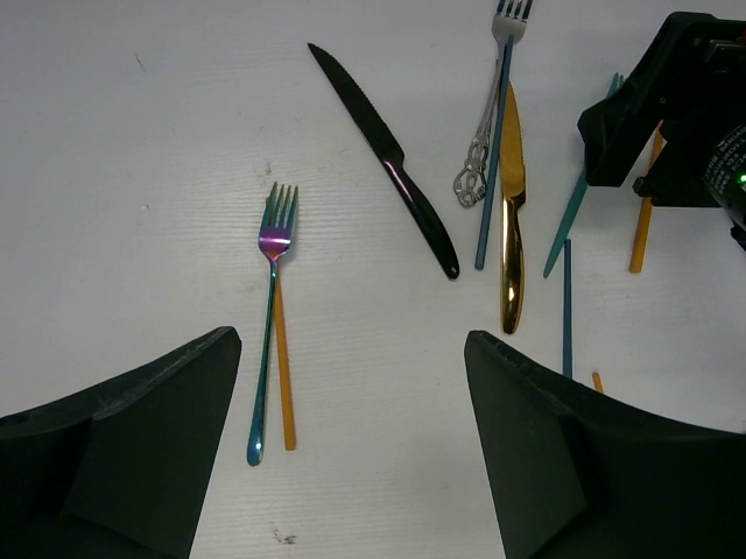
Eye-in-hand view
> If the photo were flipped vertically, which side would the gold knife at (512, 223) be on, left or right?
right
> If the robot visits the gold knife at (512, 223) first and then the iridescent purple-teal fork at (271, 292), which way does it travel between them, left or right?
left
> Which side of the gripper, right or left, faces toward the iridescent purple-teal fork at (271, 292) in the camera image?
left
